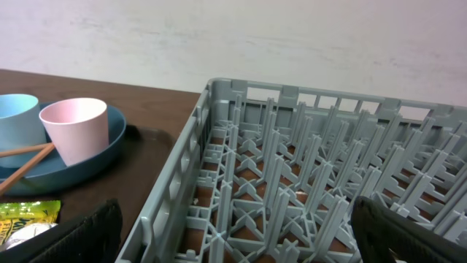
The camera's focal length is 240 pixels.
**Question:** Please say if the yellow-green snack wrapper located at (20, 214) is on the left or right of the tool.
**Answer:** left

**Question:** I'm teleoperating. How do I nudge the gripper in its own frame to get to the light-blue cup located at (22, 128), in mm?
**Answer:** 263 mm to the left, then 48 mm down, then 194 mm forward

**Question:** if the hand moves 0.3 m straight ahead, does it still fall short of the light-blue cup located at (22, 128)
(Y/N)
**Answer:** N

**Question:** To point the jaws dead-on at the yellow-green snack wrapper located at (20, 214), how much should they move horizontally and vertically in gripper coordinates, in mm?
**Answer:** 228 mm to the left, then 116 mm down

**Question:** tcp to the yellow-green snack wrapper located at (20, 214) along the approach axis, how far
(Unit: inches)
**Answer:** 4.7 in

